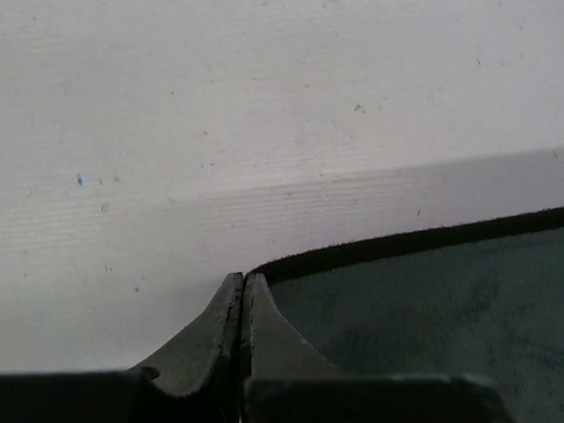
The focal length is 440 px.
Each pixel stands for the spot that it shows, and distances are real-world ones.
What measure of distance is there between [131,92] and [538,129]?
246 mm

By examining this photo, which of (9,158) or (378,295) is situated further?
(378,295)

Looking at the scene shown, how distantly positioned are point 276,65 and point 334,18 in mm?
47

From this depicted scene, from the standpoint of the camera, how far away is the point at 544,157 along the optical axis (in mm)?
278

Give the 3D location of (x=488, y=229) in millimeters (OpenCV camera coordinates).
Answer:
(123, 10, 267)

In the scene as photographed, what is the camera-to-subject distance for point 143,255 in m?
0.23

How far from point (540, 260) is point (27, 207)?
0.959 ft

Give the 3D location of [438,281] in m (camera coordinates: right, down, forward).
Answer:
(0.091, 0.041, 0.259)

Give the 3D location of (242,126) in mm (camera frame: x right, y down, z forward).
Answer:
(-22, -47, 243)

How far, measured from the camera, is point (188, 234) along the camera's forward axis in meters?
0.23

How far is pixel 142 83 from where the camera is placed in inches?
9.24

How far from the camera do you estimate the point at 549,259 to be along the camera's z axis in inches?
10.75

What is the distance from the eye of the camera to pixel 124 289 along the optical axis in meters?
0.22

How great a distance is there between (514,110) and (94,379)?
0.987 ft

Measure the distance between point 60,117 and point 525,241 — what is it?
27.5cm

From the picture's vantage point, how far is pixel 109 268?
0.733 feet

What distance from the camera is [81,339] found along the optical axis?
0.715 ft

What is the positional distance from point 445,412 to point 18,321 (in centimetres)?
23.3

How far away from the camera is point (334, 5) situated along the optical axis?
0.26m

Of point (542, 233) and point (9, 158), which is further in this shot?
point (542, 233)

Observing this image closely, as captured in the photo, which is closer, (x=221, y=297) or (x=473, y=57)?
(x=221, y=297)

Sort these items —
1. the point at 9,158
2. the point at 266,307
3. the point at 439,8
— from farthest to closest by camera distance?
the point at 439,8 > the point at 9,158 > the point at 266,307

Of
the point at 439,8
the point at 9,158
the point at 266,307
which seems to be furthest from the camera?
the point at 439,8
